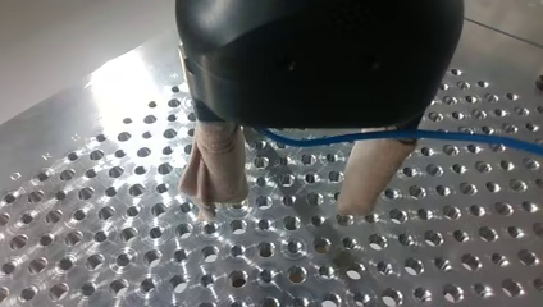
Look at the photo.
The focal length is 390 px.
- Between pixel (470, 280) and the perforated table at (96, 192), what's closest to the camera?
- pixel (470, 280)
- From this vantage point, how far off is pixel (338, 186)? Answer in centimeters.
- 22.0 centimeters
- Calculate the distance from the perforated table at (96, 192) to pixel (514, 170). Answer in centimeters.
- 23.8 centimeters
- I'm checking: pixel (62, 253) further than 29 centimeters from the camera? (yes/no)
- no
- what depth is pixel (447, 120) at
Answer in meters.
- 0.249 meters
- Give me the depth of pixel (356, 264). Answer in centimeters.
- 19.1 centimeters
